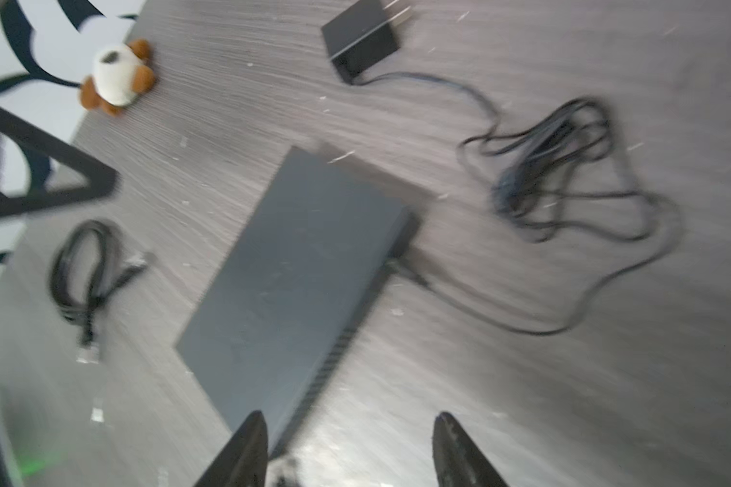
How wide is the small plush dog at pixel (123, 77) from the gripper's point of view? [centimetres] 6.7 centimeters.
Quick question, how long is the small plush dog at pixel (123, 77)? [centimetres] 10.5 centimeters.
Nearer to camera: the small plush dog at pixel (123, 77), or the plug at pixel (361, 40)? The plug.
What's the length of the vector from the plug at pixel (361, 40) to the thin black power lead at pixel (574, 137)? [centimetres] 14.8 centimeters.
